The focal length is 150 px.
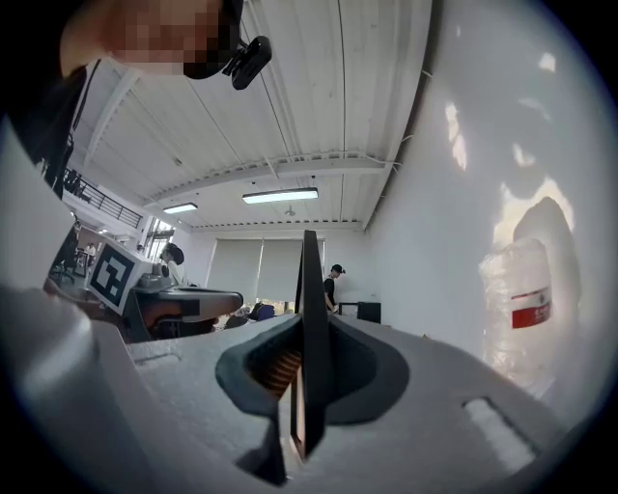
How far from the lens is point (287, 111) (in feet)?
4.144

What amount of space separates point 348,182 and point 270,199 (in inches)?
52.35

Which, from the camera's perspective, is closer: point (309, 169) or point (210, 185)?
point (309, 169)

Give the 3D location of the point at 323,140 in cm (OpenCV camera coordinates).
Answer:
(14.6, -128.5, 162.0)

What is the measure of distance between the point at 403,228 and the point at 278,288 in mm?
3230

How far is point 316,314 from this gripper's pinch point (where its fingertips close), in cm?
1.7

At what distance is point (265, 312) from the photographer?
3.325 metres

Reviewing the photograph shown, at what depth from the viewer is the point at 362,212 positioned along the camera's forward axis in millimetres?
3262

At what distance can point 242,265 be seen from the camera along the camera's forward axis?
13.396ft

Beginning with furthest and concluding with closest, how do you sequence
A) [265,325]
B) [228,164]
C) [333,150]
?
1. [228,164]
2. [333,150]
3. [265,325]

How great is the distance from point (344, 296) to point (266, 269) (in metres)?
2.207

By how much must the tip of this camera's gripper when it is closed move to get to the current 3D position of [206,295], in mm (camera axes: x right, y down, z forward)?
(-111, 8, 30)

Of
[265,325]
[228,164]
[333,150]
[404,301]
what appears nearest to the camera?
[265,325]

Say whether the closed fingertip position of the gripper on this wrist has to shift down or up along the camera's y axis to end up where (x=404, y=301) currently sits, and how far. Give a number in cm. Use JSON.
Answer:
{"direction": "down", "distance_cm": 69.6}

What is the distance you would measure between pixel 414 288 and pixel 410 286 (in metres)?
0.092

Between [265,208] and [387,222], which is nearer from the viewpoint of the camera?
[387,222]

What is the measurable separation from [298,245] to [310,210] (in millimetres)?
1149

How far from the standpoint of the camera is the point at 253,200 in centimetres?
225.4

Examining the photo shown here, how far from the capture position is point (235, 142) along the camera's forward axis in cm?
161.0

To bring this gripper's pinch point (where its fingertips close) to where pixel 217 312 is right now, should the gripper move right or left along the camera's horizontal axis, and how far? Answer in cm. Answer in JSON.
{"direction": "left", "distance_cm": 9.9}

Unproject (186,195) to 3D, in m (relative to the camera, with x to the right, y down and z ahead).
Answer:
(-2.612, -0.969, 2.413)

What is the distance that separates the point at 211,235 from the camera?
4.461 m

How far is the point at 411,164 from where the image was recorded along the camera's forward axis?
1.326 m

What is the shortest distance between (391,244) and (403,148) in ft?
4.517

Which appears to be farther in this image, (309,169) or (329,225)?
(329,225)

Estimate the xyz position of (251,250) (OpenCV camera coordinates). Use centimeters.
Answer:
(-182.7, 27.1, 422.2)

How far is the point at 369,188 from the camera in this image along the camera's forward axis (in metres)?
2.440
